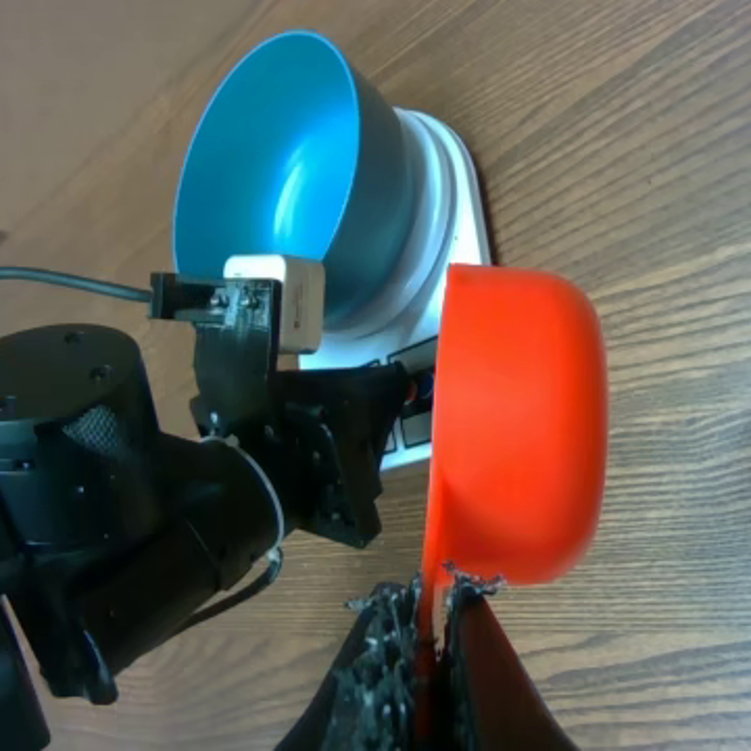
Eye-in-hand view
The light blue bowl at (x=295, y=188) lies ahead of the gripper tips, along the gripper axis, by 37.6cm.
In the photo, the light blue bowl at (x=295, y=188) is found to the left of the gripper.
